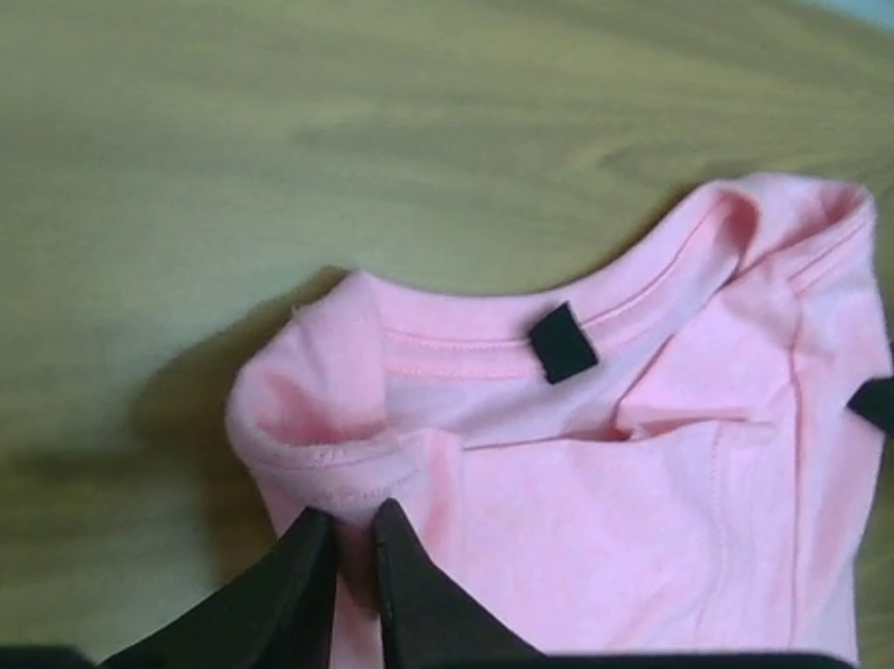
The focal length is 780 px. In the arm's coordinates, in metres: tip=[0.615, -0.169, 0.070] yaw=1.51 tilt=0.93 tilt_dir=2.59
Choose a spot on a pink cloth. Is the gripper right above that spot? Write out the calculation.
Pink cloth: pixel (670, 500)
Going straight down, the gripper lands at: (352, 513)
Gap right in the picture ~ 0.132 m
Gap up in the picture ~ -0.017 m
Picture right, in the arm's axes = (cos(yaw), sin(yaw)) = (cos(1.51), sin(1.51)) = (0.061, 0.998)
Picture up, in the arm's axes = (-sin(yaw), cos(yaw)) = (-0.998, 0.061)
Move = gap right * picture right + gap up * picture up = 0.132 * (0.061, 0.998) + (-0.017) * (-0.998, 0.061) = (0.025, 0.131) m
Goal = tip + move = (0.615, -0.169) + (0.025, 0.131) = (0.640, -0.038) m
Distance to move = sqrt(0.025**2 + 0.131**2) = 0.133 m
Lined up (within 0.02 m)? 0.133 >= 0.02, so no
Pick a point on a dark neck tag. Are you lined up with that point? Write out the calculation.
Dark neck tag: pixel (564, 351)
Going straight down, the gripper lands at: (352, 513)
Gap right in the picture ~ 0.082 m
Gap up in the picture ~ 0.030 m
Picture right, in the arm's axes = (cos(yaw), sin(yaw)) = (cos(1.51), sin(1.51)) = (0.061, 0.998)
Picture up, in the arm's axes = (-sin(yaw), cos(yaw)) = (-0.998, 0.061)
Move = gap right * picture right + gap up * picture up = 0.082 * (0.061, 0.998) + 0.030 * (-0.998, 0.061) = (-0.025, 0.084) m
Goal = tip + move = (0.615, -0.169) + (-0.025, 0.084) = (0.590, -0.085) m
Distance to move = sqrt((-0.025)**2 + 0.084**2) = 0.088 m
Lined up (within 0.02 m)? 0.088 >= 0.02, so no
